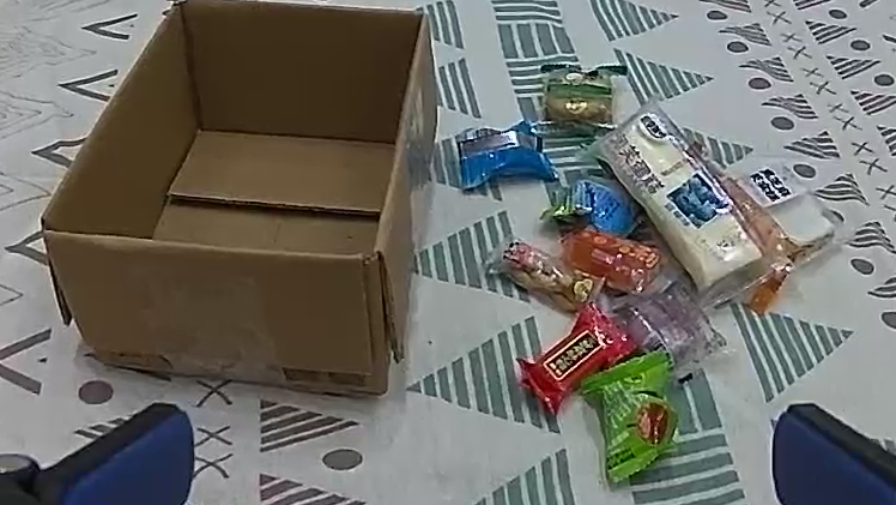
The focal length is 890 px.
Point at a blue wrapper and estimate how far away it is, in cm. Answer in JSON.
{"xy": [486, 151], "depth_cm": 54.4}
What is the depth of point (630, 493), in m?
0.402
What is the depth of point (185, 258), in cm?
35.0
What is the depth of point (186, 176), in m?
0.517
